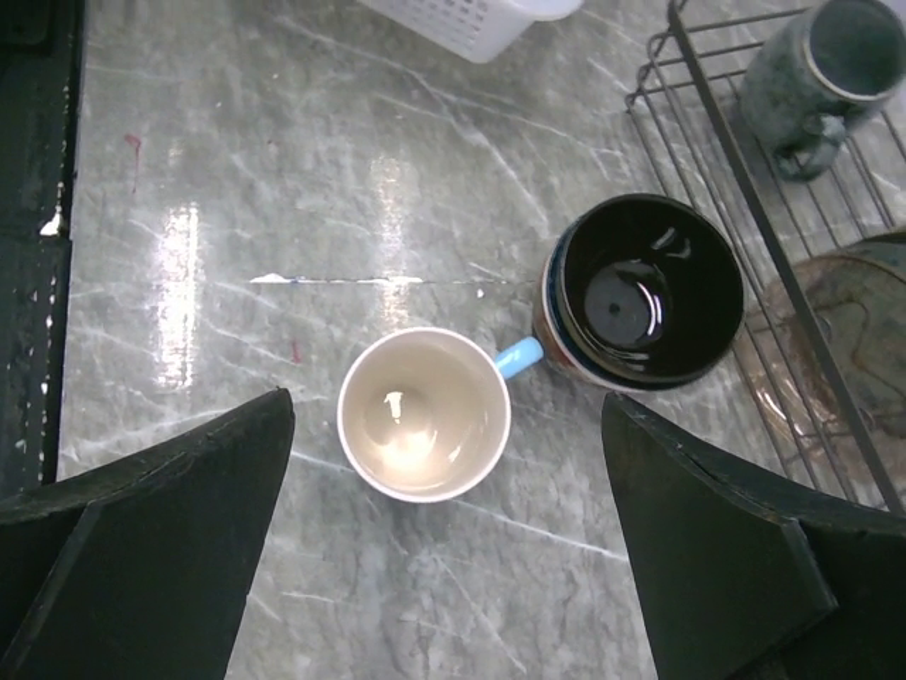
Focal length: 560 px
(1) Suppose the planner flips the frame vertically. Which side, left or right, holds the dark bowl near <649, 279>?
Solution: Right
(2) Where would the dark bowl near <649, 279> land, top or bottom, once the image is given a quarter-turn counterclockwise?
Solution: Top
